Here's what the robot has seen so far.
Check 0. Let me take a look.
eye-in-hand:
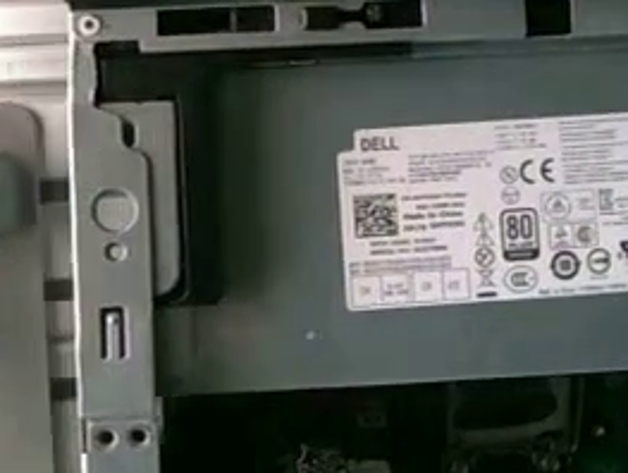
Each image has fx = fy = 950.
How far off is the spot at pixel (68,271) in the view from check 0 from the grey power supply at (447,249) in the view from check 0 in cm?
The straight-line distance between the grey power supply at (447,249) in the view from check 0 and the spot at pixel (68,271) in the view from check 0 is 20cm.

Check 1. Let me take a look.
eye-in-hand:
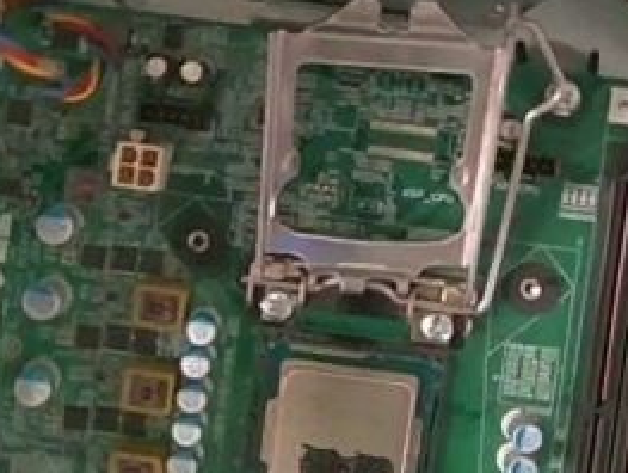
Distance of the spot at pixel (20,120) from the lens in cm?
Measured from the camera, the spot at pixel (20,120) is 21cm away.

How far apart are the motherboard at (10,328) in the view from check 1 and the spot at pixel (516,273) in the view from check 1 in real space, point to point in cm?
The spot at pixel (516,273) in the view from check 1 lies at a distance from the motherboard at (10,328) in the view from check 1 of about 12cm.

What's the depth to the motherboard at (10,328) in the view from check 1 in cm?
The distance from the camera to the motherboard at (10,328) in the view from check 1 is 22cm.

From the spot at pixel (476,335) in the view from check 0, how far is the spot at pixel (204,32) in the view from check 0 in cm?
Taking depth into account, the spot at pixel (476,335) in the view from check 0 and the spot at pixel (204,32) in the view from check 0 are 10cm apart.

